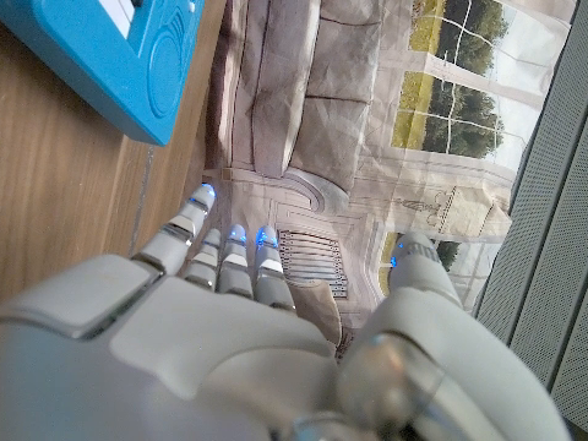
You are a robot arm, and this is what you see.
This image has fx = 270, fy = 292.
The 3D distance between the piano near (119, 49) and point (270, 113) comes to 51.2 cm.
The piano near (119, 49) is at a depth of 15.5 cm.
Measured from the camera, point (580, 355) sits behind point (270, 113) by 52.0 cm.
Looking at point (511, 83) and point (569, 232), what sits nearer the lens is point (511, 83).
